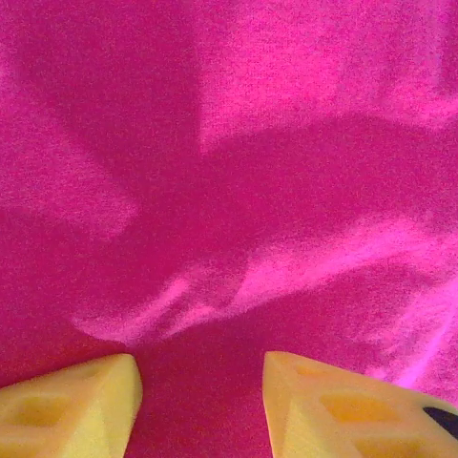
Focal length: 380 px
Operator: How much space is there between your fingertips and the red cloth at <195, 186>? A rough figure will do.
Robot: 2 inches
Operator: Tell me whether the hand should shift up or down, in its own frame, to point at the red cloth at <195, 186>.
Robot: up
